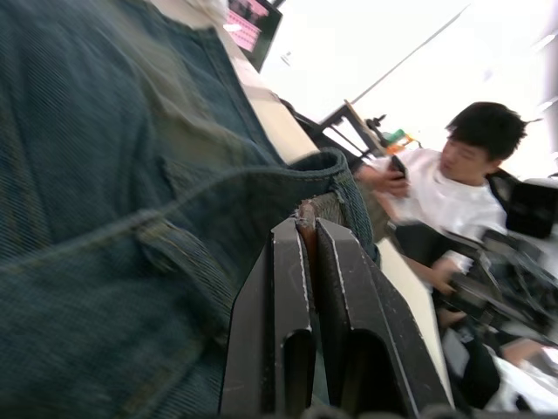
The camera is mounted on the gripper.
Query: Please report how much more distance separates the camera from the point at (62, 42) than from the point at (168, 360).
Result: Looks like 5.0 centimetres.
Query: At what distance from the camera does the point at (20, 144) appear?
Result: The point at (20, 144) sits about 11.8 centimetres away.
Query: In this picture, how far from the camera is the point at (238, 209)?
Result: Roughly 19.3 centimetres.
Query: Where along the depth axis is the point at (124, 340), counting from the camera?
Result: The camera is 9.0 centimetres from the point at (124, 340).
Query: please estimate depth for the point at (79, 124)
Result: Its depth is about 13.7 centimetres.
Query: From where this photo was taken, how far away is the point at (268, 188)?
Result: Roughly 19.4 centimetres from the viewpoint.
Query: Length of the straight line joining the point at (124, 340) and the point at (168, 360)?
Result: About 1.4 centimetres.
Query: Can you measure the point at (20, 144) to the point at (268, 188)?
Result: About 11.4 centimetres.
